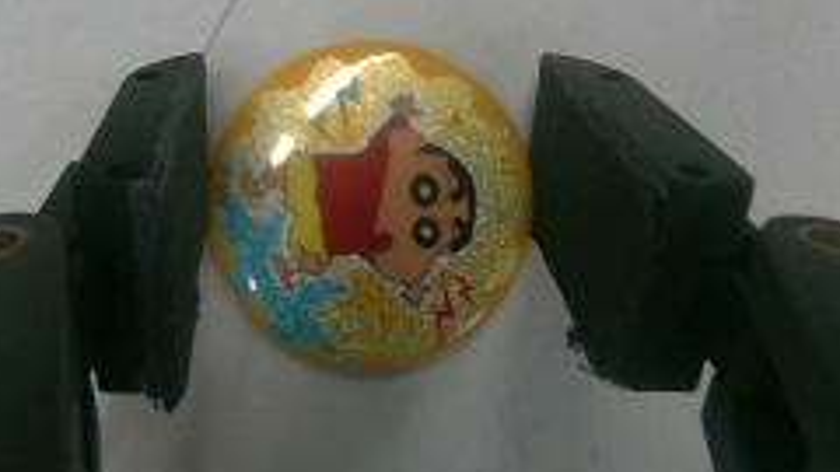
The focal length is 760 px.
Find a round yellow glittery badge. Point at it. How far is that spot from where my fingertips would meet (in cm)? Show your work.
Where the fingertips would meet: pixel (355, 156), depth ≈ 10.8 cm
Round yellow glittery badge: pixel (376, 204), depth ≈ 9.2 cm
Ahead = object depth − fingertip depth = 9.2 − 10.8 = -1.6 cm
Right of the fingertips ≈ 0.2 cm
Down from the fingertips ≈ 0.6 cm
Total distance = √(ahead² + right² + down²) = √((-1.6)² + 0.2² + 0.6²) = 1.7 cm
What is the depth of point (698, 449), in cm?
10.9
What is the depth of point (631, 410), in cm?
10.9
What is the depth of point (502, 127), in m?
0.094
